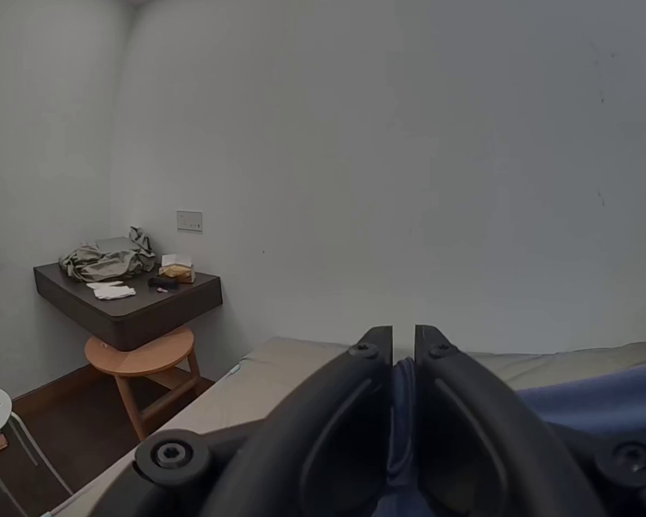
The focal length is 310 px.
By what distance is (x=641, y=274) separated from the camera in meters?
0.809

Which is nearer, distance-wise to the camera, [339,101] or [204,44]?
[339,101]

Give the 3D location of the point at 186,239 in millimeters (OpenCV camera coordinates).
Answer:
(-692, -67, 1518)

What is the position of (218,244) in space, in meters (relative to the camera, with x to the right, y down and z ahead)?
(-0.493, -0.051, 1.446)

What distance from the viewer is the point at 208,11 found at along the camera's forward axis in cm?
123.8

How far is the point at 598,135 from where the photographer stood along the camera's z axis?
77.3 centimetres

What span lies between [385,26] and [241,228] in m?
1.043

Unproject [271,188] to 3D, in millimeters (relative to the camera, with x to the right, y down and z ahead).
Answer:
(-221, -281, 1284)

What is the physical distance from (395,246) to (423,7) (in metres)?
0.964

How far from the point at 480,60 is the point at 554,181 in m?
0.537

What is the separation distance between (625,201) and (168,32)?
2.398 m

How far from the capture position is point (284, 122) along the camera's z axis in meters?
1.204

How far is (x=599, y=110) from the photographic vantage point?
2.446 feet

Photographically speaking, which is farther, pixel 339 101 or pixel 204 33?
pixel 204 33

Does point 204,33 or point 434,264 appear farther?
point 204,33

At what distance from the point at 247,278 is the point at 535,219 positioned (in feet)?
4.005

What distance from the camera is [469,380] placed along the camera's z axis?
75mm

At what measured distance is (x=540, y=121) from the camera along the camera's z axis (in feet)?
2.791

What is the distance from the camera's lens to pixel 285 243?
131.2 cm

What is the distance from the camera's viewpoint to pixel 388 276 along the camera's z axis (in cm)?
118.3

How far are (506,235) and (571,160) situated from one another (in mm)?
386
